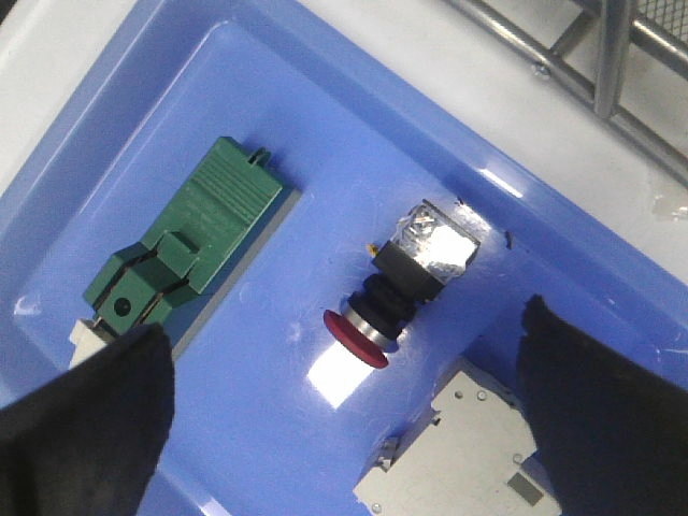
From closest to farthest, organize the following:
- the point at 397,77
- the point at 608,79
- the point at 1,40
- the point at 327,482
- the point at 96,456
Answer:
the point at 96,456 → the point at 608,79 → the point at 397,77 → the point at 327,482 → the point at 1,40

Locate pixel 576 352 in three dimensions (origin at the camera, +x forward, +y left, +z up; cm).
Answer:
(9.4, -4.1, -2.1)

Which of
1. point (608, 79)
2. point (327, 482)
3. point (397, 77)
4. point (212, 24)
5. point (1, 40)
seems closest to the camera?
point (608, 79)

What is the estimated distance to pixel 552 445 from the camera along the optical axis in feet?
0.33

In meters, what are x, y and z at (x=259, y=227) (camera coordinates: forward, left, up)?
(0.258, 0.042, 0.003)

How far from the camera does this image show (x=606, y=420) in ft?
0.28

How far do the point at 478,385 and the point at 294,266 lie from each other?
110 mm

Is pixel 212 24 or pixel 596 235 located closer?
pixel 596 235

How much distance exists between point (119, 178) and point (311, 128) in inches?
4.51

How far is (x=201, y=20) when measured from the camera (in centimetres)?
28.8

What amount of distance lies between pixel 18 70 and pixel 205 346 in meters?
0.21

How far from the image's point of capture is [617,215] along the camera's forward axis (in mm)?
249

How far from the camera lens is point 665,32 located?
0.590 ft

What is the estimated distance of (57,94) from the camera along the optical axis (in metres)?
0.31

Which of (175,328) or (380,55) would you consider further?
(380,55)

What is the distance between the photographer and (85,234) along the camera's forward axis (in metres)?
0.30

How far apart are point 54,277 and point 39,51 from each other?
0.14 meters

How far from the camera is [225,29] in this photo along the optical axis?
0.29 metres

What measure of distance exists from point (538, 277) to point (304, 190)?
124mm

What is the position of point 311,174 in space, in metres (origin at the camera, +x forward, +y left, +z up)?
(0.277, 0.018, 0.031)

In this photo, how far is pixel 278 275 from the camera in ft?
0.92

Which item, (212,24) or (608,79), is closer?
(608,79)

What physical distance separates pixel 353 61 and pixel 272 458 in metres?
0.20
